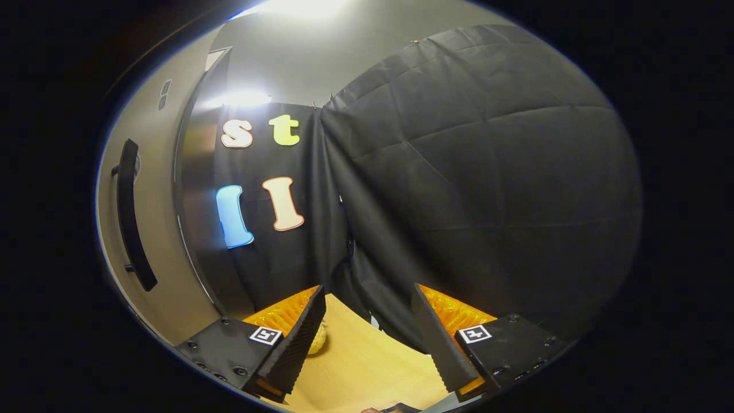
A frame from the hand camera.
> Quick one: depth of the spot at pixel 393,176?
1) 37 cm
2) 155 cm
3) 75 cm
3)
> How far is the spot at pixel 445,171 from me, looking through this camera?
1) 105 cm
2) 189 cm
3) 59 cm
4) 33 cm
3)
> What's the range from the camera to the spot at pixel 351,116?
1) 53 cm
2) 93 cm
2)
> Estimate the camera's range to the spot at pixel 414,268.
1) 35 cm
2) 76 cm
2)
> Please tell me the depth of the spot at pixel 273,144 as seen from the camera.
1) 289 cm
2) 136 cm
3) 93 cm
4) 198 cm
3)
